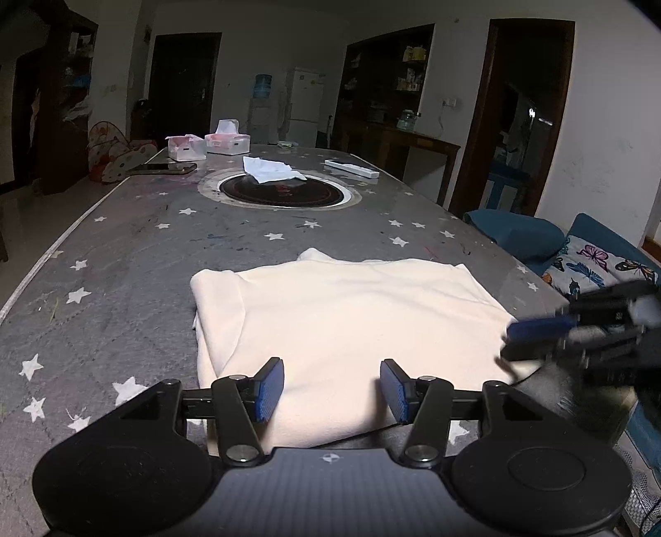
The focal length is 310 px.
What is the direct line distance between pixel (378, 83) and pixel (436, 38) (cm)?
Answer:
Roughly 132.1 cm.
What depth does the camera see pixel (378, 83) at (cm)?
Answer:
Roughly 341.8 cm from the viewpoint.
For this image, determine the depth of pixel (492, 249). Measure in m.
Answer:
Around 0.465 m.
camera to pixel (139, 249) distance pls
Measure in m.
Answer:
That's 0.291 m.
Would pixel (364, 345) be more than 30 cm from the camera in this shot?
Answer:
no
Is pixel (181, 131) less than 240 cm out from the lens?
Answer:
no
